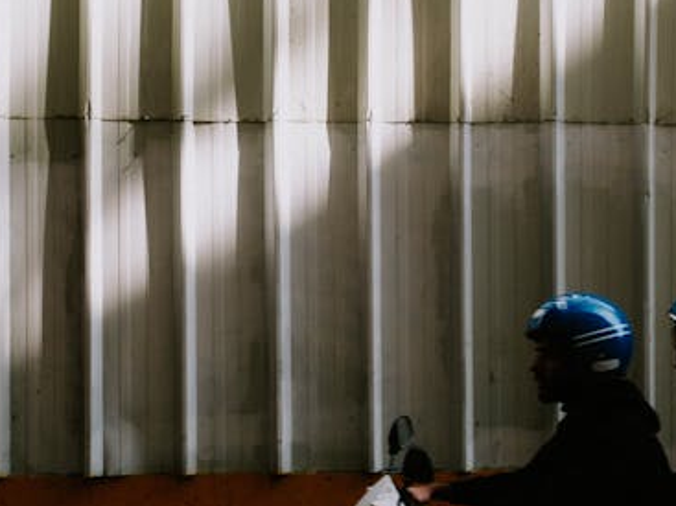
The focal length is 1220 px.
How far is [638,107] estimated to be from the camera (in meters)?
6.12

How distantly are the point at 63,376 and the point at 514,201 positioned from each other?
7.94 ft

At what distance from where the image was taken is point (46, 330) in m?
6.03

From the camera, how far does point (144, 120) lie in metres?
6.05

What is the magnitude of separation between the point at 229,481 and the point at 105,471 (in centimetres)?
61

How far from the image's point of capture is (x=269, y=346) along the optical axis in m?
6.08

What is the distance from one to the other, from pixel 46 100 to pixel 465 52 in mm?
2084

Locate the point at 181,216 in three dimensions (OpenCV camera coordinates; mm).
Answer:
(-770, -181, 5999)

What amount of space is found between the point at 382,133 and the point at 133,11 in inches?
54.1

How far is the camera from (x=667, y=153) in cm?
618

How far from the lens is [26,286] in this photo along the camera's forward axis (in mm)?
6022

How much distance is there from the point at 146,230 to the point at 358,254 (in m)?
1.06

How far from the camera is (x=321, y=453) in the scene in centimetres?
608

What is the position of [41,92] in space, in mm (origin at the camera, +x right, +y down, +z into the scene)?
(-1463, -791, 6013)

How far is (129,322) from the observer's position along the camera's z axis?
6063mm

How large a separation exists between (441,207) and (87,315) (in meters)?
1.84

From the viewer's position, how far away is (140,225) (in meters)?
6.06

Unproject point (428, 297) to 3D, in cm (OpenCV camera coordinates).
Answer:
(45, 22, 614)
